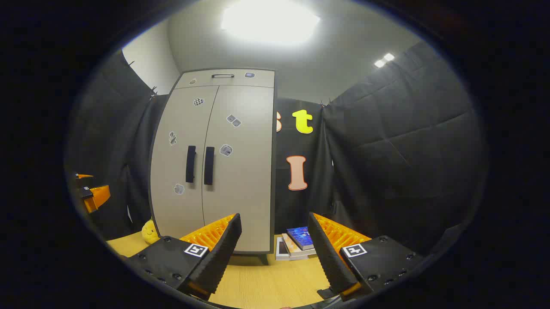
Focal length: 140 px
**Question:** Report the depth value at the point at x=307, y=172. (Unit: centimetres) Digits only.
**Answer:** 120.4

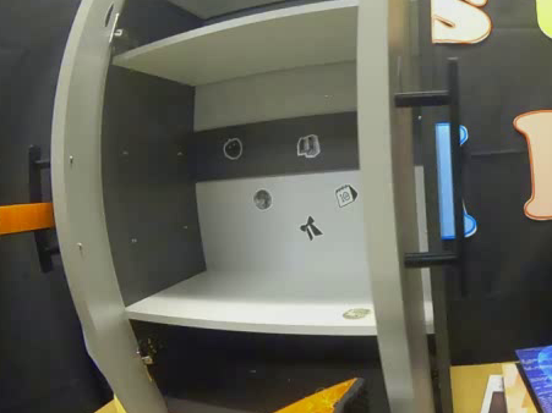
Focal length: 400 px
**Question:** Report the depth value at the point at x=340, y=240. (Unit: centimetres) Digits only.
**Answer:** 70.2

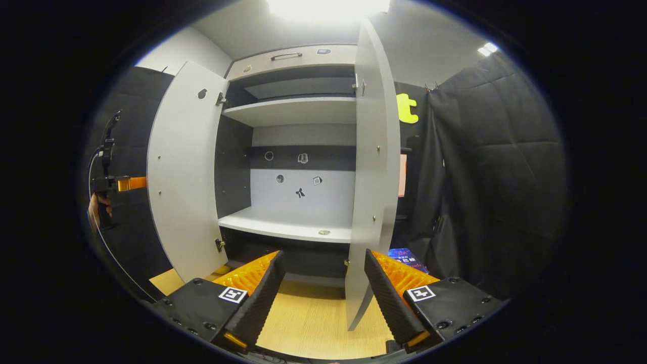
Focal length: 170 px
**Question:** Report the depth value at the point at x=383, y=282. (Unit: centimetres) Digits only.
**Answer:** 8.7

